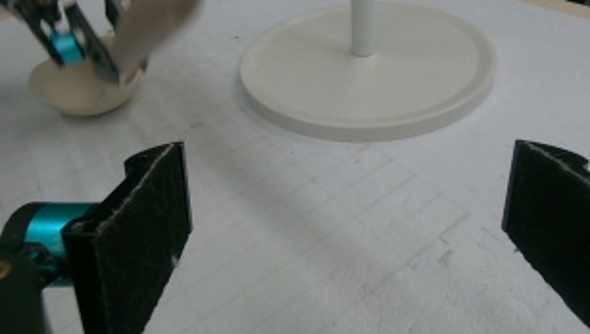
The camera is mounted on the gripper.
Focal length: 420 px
| the bowl at 83,91 camera depth (cm) | 33.9 |
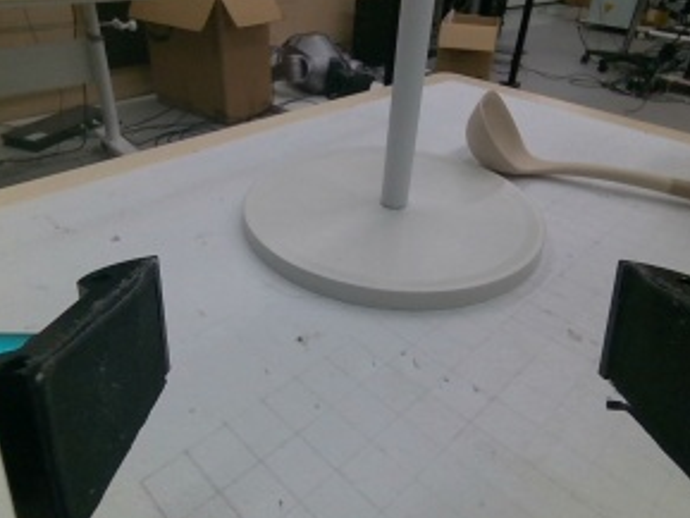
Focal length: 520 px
| the point at 237,416 camera depth (cm) | 22.5 |
